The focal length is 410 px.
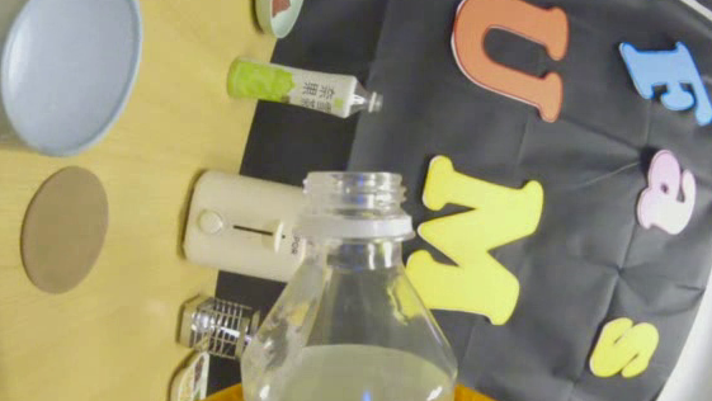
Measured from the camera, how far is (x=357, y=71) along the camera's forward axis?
29.02 inches

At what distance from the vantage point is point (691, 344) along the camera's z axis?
94.5 centimetres

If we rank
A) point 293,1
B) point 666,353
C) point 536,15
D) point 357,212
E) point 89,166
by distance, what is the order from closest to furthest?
point 357,212 < point 89,166 < point 293,1 < point 536,15 < point 666,353

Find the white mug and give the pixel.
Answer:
(18, 61)

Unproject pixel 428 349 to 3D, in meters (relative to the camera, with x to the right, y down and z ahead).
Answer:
(0.020, 0.047, 0.104)

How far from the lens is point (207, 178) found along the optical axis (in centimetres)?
49.5

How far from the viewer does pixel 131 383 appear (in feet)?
1.40

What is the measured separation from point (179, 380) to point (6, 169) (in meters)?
0.52

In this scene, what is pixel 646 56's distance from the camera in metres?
0.81

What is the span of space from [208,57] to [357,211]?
0.47 meters

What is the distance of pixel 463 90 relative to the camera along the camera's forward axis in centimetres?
76.4

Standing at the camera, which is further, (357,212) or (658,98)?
(658,98)

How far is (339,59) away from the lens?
73.1 cm

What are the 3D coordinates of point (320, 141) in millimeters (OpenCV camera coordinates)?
(-64, -123, 733)

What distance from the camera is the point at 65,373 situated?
0.28m

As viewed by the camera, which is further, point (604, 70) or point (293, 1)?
point (604, 70)

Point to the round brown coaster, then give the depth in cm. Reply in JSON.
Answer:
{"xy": [64, 230], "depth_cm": 28.0}

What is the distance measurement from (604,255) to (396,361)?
95.8 centimetres

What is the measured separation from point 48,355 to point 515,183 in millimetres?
832
